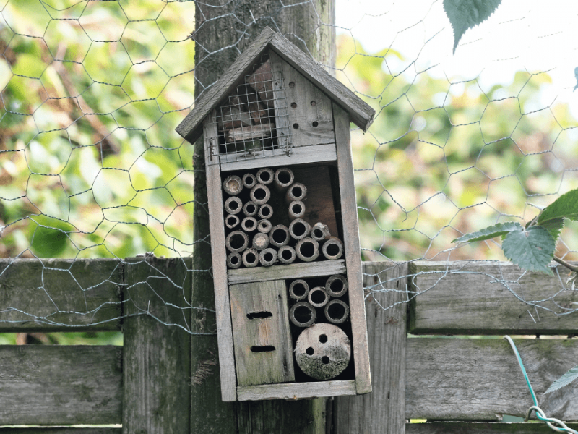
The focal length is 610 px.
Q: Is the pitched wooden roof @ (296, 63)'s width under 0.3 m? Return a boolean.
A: true
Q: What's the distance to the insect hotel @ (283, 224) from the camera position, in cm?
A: 50.1
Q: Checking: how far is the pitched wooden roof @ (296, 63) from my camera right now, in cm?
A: 46.6
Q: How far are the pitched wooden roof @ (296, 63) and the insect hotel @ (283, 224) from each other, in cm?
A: 12.9
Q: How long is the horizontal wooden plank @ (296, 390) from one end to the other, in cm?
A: 9.0
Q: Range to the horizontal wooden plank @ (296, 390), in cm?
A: 46.5
